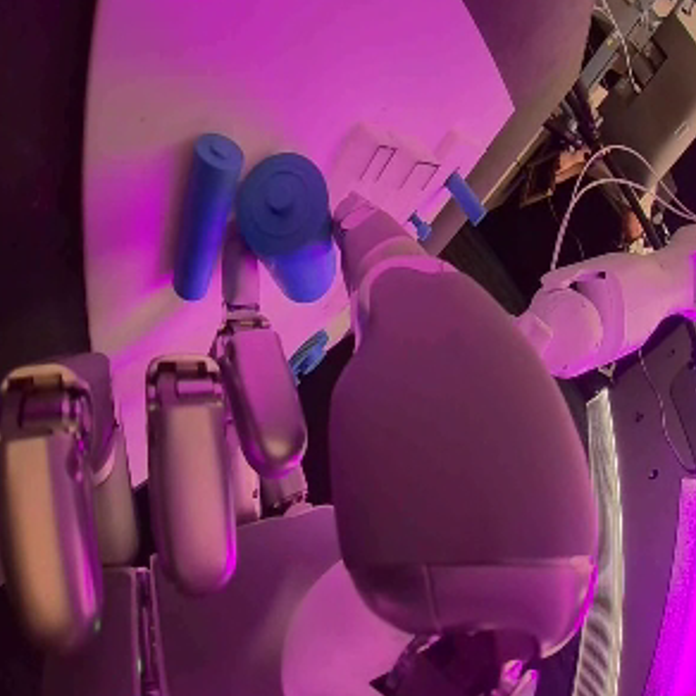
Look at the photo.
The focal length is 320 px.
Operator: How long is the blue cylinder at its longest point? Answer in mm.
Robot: Roughly 50 mm.
